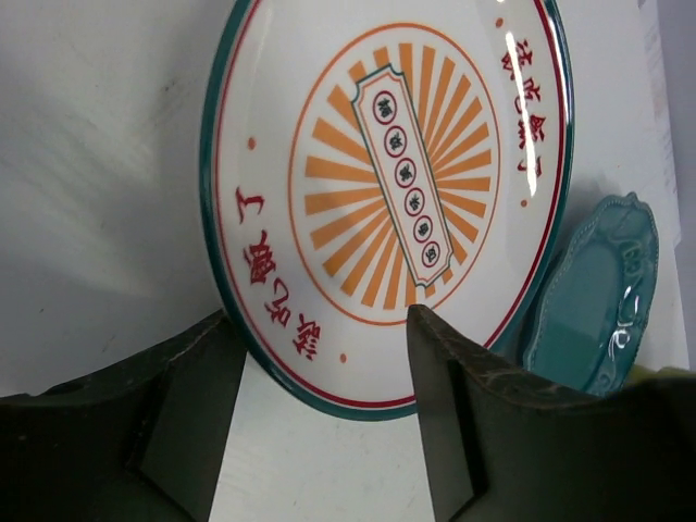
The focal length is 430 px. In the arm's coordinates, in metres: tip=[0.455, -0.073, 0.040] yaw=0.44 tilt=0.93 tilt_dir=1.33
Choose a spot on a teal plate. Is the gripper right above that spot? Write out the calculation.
Teal plate: pixel (593, 310)
Spot straight below the gripper: (306, 305)
Offset right in the picture ≈ 0.263 m
Offset up in the picture ≈ -0.056 m
Picture right, in the arm's axes = (cos(yaw), sin(yaw)) = (cos(0.44), sin(0.44)) = (0.905, 0.426)
Picture up, in the arm's axes = (-sin(yaw), cos(yaw)) = (-0.426, 0.905)
Move = offset right * picture right + offset up * picture up = 0.263 * (0.905, 0.426) + (-0.056) * (-0.426, 0.905) = (0.262, 0.061) m
Goal = tip + move = (0.455, -0.073) + (0.262, 0.061) = (0.717, -0.012) m
Distance to move = sqrt(0.262^2 + 0.061^2) = 0.269 m
Lined up (within 0.02 m)? 0.269 >= 0.02, so no
